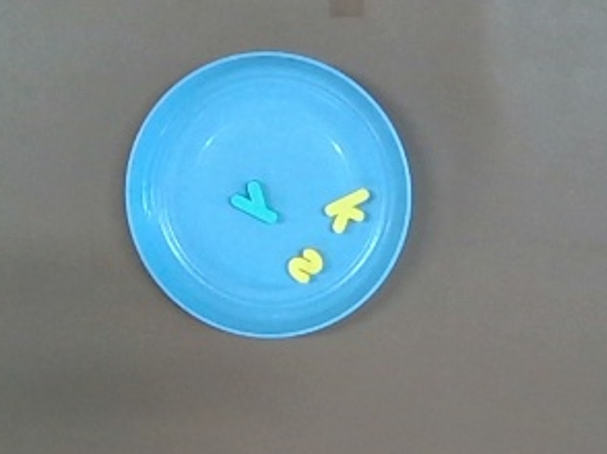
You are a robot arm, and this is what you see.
Q: Can you see a blue plate?
A: yes
